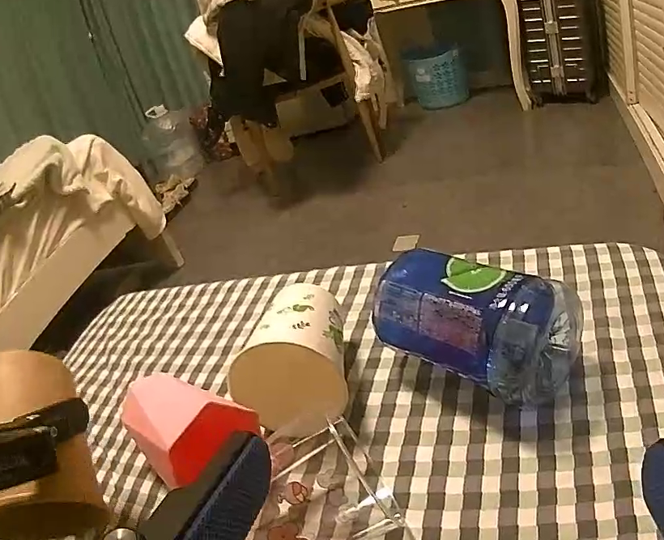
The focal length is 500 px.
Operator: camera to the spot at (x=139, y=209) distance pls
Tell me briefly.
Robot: Somewhere near 1.619 m.
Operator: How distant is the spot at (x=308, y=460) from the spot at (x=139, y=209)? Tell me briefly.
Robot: They're about 1.522 m apart.
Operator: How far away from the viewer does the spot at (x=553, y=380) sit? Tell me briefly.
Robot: 0.242 m from the camera.
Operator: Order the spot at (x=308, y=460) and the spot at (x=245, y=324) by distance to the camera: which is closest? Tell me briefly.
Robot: That's the spot at (x=308, y=460).
